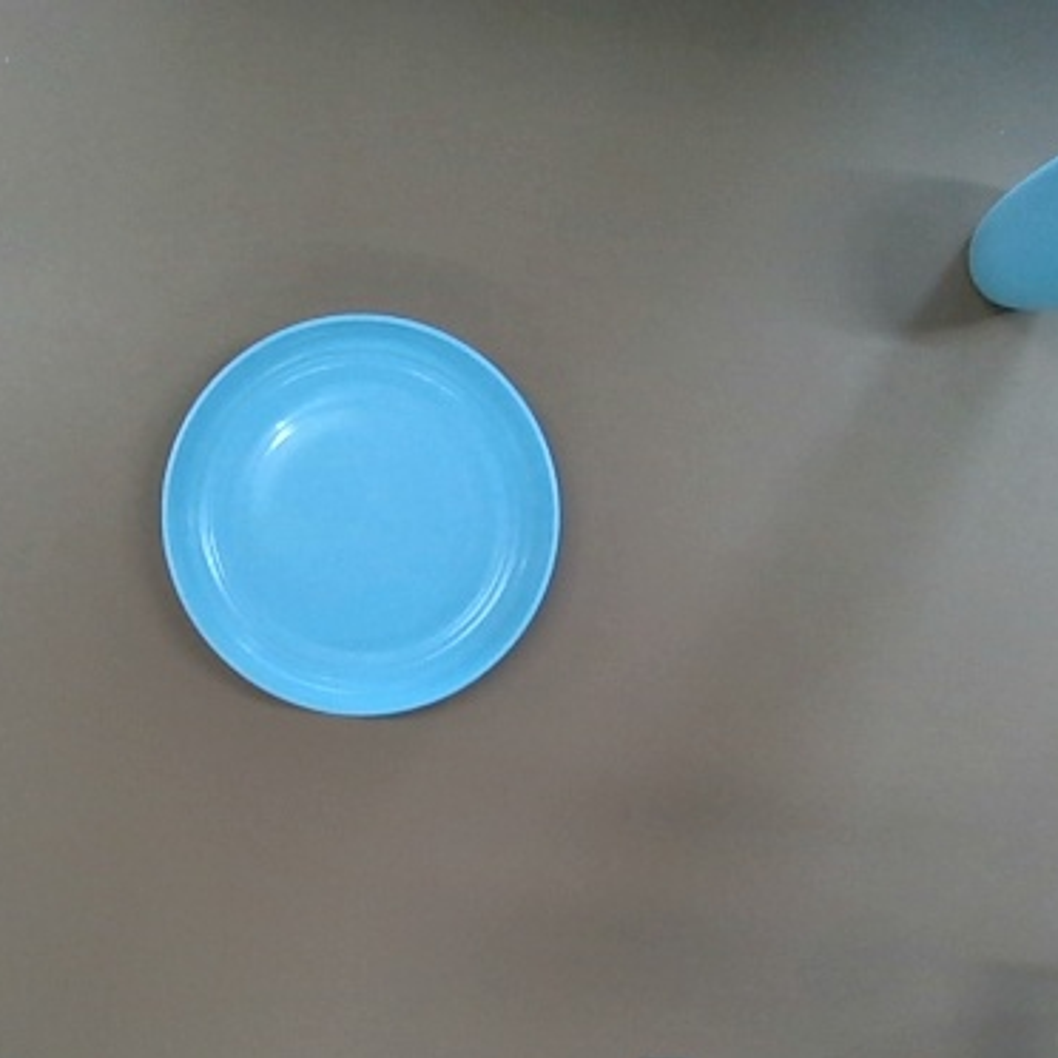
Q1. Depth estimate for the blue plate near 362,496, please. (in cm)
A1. About 56.7 cm.

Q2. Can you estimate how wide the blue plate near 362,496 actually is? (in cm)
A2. About 20.1 cm.

